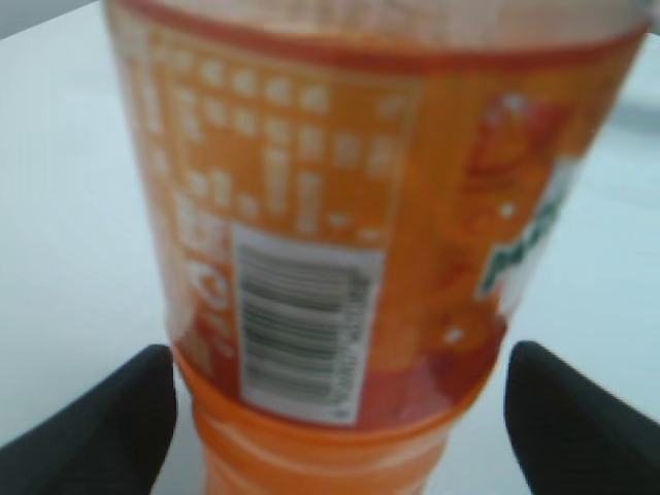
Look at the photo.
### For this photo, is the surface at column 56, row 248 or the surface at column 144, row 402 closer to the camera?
The surface at column 144, row 402

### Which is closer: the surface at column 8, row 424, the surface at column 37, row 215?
The surface at column 8, row 424

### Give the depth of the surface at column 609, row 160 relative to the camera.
32.2 centimetres

